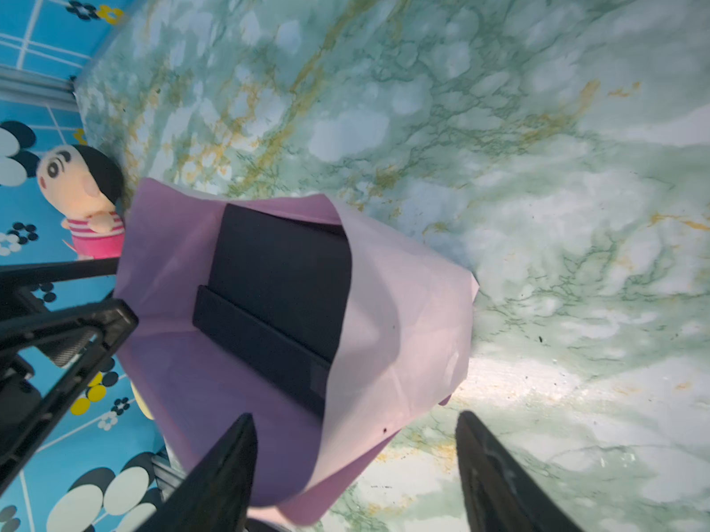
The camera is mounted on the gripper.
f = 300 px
Q: What's the depth to the spot at pixel (50, 155)? [cm]
A: 43.2
Q: Can you measure the spot at pixel (50, 155) to the spot at pixel (536, 226)? [cm]
A: 63.7
Q: Where along the depth axis is the spot at pixel (661, 234), counting from the camera? [cm]
A: 17.6
